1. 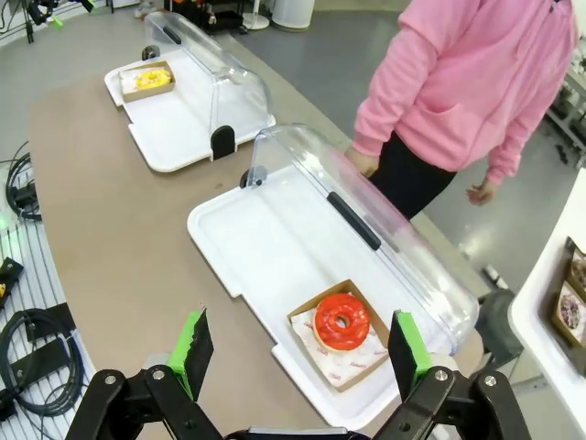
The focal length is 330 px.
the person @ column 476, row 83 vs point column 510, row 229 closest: the person @ column 476, row 83
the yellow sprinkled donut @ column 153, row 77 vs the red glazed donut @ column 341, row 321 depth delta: 10 inches
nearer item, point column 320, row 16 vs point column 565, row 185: point column 565, row 185
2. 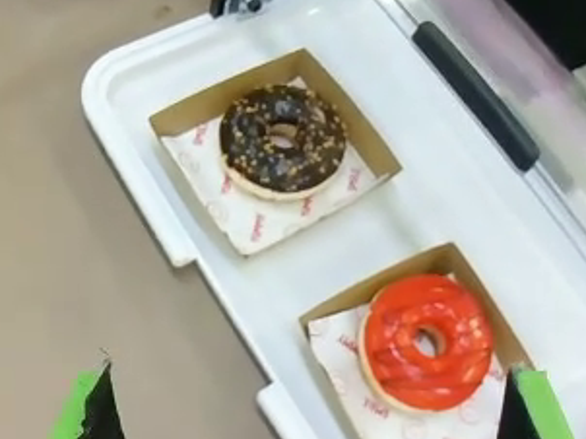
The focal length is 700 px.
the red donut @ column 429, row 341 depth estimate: 19 inches
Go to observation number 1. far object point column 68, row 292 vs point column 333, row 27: point column 333, row 27
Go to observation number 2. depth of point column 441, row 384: 17 inches
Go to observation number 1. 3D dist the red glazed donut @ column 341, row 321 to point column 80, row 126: 29 inches
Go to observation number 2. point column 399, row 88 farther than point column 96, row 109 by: 3 inches
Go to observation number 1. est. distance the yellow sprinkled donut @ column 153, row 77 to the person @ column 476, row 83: 30 inches
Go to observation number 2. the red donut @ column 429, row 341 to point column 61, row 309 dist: 10 inches
